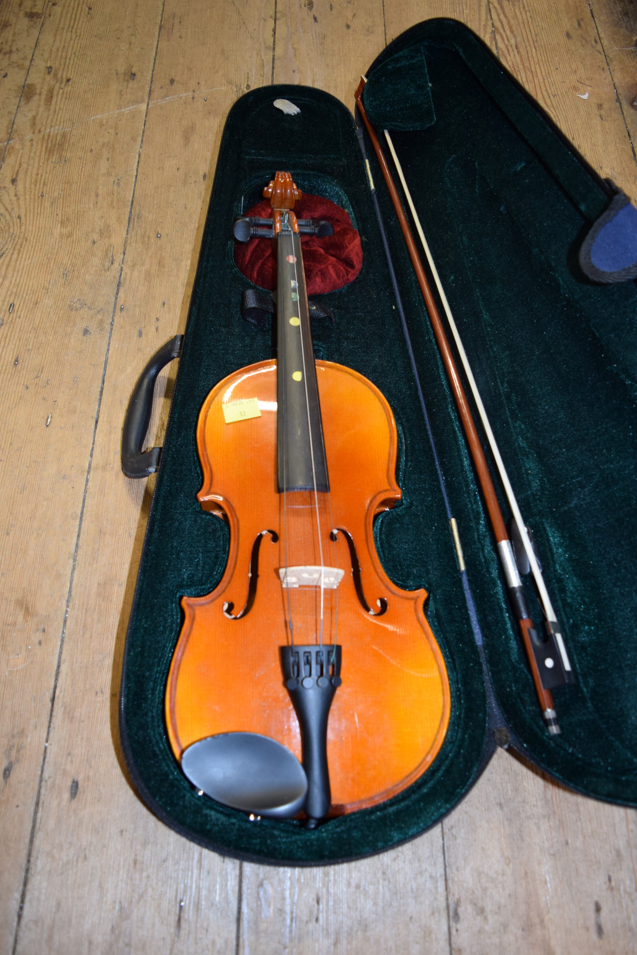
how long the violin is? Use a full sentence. In the real world, the longest dimension of the violin is about 49.2 centimeters.
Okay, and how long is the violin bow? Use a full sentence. In the real world, the longest dimension of the violin bow is about 56.0 centimeters.
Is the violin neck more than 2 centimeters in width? Yes.
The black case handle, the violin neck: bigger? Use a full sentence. Between the black case handle and the violin neck, the one that would be longer end to end is the violin neck.
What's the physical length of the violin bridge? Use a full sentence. The span of the violin bridge along its longest direction is 4.8 centimeters.
